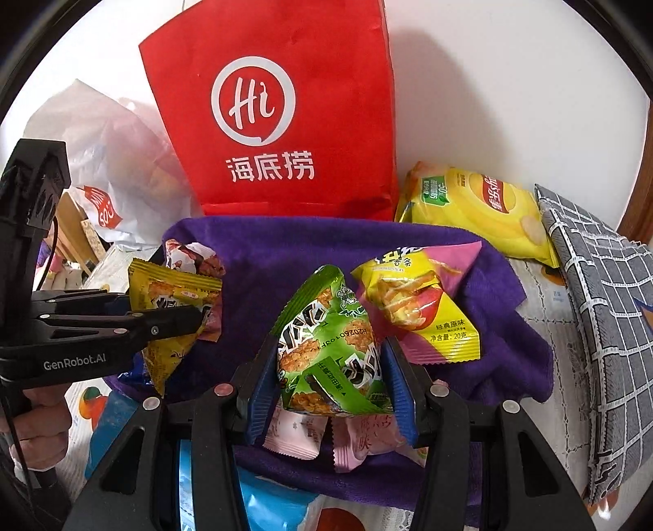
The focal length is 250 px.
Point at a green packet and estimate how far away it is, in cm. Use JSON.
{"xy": [327, 354], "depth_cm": 9.3}
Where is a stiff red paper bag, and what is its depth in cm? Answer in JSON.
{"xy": [275, 98], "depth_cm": 15.5}
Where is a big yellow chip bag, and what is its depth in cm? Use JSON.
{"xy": [497, 210], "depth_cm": 20.8}
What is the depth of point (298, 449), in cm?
11.5
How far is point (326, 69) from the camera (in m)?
0.13
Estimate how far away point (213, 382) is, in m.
0.17
